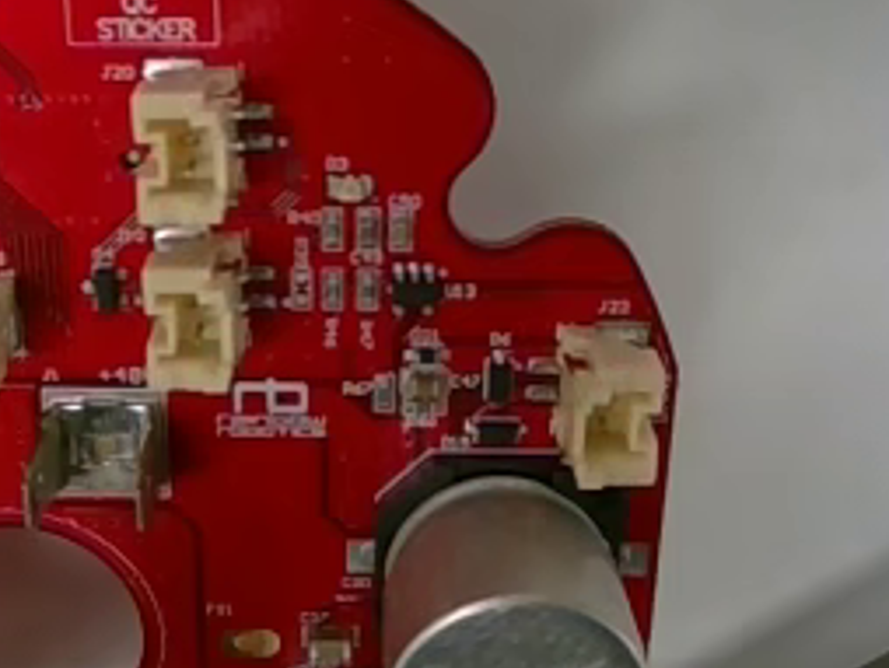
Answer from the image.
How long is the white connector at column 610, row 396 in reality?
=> The estimated length of the white connector at column 610, row 396 is 1.1 centimetres.
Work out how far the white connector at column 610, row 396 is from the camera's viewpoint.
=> The white connector at column 610, row 396 has a depth from the camera of 9.1 centimetres.
